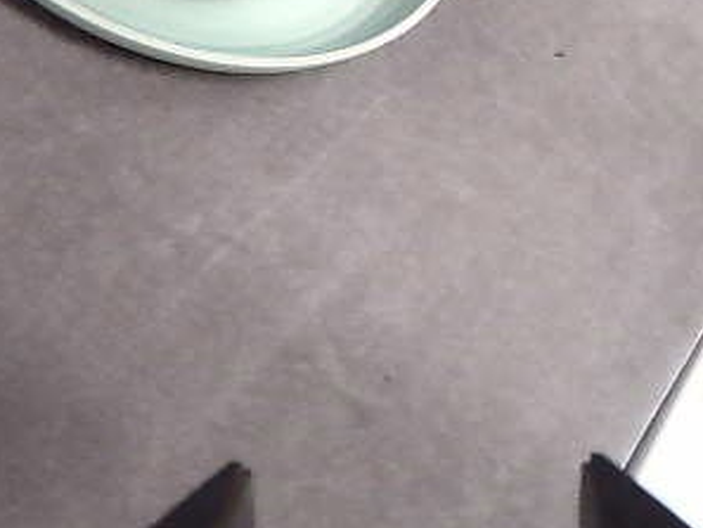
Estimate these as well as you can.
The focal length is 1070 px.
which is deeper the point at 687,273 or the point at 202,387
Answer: the point at 687,273
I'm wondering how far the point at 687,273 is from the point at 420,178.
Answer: 11.3 centimeters
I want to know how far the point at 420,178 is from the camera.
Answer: 37.6 centimeters
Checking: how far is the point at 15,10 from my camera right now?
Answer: 34.3 centimeters
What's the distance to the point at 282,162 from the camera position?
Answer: 35.8 centimeters
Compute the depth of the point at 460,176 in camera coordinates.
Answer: 38.3 centimeters
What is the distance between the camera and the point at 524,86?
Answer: 41.2 centimeters
